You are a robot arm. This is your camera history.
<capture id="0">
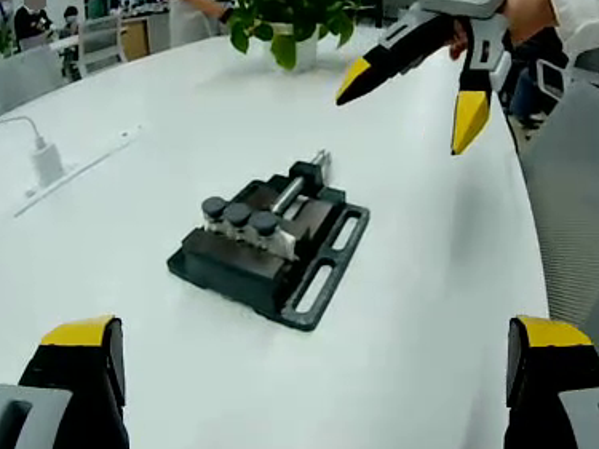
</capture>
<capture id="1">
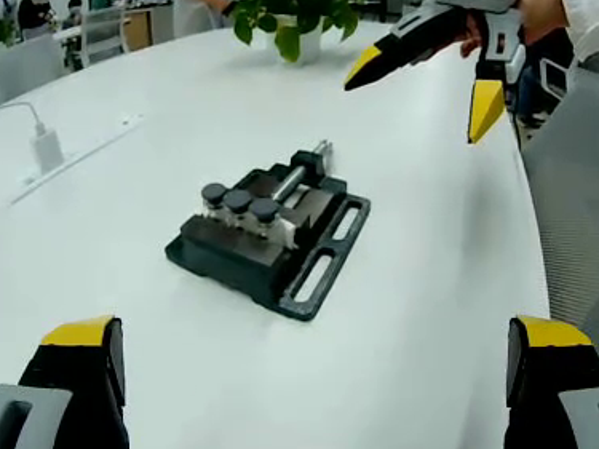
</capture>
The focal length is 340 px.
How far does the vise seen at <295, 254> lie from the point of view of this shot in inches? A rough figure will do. 10 in
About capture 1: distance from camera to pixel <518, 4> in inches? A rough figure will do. 8 in
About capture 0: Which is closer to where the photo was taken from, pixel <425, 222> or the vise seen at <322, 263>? the vise seen at <322, 263>
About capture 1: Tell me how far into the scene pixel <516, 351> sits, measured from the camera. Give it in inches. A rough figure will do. 3 in
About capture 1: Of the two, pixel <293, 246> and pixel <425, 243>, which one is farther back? pixel <425, 243>
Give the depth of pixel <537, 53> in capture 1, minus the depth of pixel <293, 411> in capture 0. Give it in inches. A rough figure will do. 72 in
